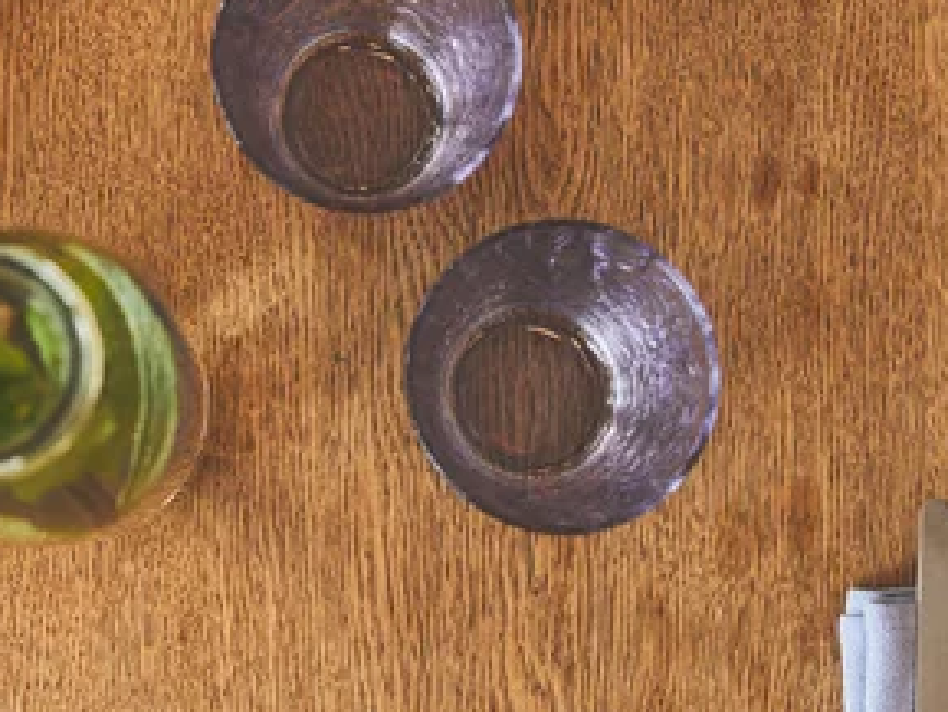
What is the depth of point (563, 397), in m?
0.74
